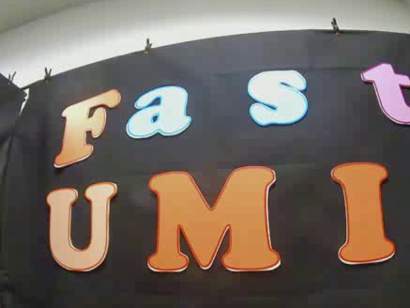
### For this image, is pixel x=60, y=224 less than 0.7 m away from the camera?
no

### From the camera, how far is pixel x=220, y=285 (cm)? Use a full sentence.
The estimated depth of pixel x=220, y=285 from the camera is 71.9 cm.

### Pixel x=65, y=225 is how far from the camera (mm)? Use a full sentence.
From the lens, pixel x=65, y=225 is about 951 mm away.

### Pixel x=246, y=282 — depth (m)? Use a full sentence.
The distance from the camera to pixel x=246, y=282 is 0.706 m.

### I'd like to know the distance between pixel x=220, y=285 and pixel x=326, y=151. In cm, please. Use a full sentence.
The direct distance between pixel x=220, y=285 and pixel x=326, y=151 works out to 52.5 cm.

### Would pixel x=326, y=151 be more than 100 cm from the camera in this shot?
no

